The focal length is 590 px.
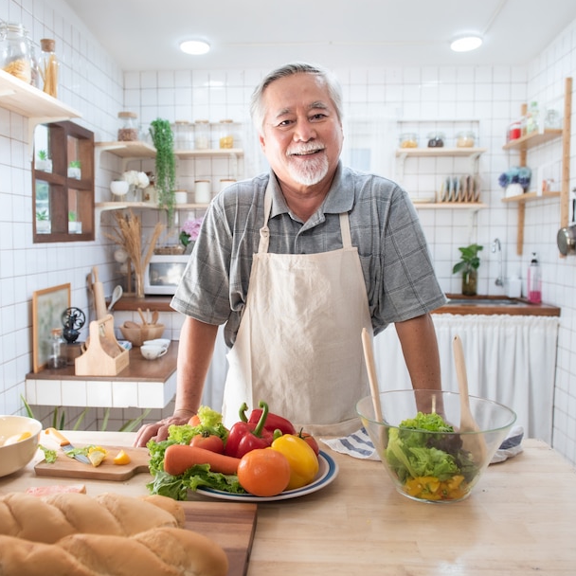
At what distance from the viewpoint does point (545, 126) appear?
3318mm

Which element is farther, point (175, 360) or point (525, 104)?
point (525, 104)

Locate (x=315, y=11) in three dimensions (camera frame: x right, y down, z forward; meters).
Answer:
(0.14, -1.41, 3.01)

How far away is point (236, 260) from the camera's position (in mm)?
1568

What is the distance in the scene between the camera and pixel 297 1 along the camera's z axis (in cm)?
286

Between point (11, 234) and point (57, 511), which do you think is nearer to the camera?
point (57, 511)

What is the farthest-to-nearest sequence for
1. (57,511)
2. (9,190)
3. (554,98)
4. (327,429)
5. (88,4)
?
(554,98) → (88,4) → (9,190) → (327,429) → (57,511)

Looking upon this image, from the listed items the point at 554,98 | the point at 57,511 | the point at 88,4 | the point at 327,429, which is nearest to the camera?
the point at 57,511

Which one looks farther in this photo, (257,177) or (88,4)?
(88,4)

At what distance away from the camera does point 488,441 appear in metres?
0.91

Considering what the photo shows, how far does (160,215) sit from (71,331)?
1.46m

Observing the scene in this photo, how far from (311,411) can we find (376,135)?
9.27 ft

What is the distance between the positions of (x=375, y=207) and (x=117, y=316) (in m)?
2.43

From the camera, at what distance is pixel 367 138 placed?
403 cm

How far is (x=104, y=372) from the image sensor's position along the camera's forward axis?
2.65 meters

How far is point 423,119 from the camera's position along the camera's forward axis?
3.98m

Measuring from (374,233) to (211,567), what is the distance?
40.3 inches

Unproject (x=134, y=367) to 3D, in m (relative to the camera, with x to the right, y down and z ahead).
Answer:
(-0.74, 0.38, 2.83)

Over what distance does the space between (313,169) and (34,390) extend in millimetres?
1785

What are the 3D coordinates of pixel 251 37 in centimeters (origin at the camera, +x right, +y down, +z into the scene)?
(-21, -143, 338)

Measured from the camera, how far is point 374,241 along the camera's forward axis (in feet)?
5.06

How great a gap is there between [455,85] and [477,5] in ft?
3.53

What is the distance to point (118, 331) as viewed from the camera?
11.7 ft
